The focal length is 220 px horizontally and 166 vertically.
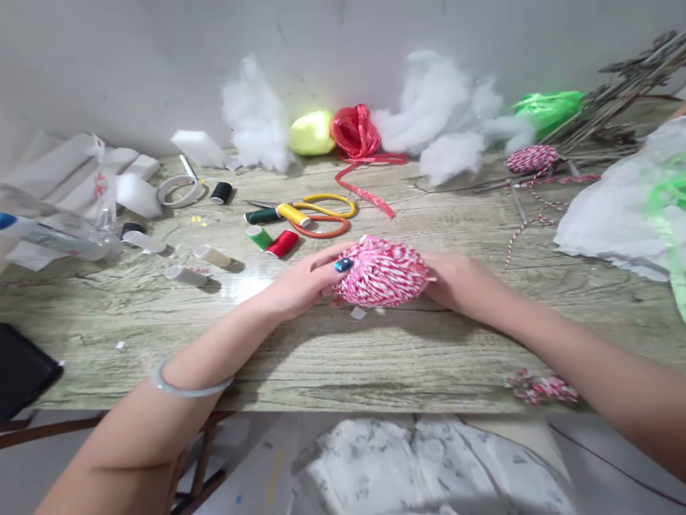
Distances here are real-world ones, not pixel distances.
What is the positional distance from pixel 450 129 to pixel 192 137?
16.85 inches

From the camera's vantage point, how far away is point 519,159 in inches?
13.57

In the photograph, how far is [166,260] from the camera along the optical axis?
332 mm

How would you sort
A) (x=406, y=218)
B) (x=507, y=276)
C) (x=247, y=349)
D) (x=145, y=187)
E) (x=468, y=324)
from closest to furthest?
(x=247, y=349) → (x=468, y=324) → (x=507, y=276) → (x=406, y=218) → (x=145, y=187)

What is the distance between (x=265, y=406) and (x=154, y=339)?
0.18 metres

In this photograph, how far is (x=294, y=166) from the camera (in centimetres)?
40.8

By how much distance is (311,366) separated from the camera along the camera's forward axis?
0.24 m

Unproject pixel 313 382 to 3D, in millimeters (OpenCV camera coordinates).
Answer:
(-31, 174, 235)

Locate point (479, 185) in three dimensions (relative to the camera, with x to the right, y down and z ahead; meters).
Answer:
(0.211, -0.148, 0.359)

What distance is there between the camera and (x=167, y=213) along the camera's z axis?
38.4cm

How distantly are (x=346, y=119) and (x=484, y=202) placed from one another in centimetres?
27.5

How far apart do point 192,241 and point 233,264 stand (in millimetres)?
98

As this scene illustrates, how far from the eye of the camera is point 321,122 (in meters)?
0.38

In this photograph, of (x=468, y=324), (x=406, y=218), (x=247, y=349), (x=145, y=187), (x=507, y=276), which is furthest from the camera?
(x=145, y=187)

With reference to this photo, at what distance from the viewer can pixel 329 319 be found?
0.27 meters

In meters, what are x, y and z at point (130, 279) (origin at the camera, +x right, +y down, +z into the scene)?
(-0.321, 0.043, 0.321)

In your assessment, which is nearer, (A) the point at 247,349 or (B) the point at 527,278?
(A) the point at 247,349

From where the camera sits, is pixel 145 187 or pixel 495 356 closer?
pixel 495 356

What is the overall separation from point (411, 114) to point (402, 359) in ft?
1.53

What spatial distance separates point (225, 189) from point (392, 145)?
12.17 inches

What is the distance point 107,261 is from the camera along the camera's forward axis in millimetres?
343

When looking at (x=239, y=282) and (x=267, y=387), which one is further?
(x=239, y=282)

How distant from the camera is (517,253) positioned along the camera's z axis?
0.30 metres
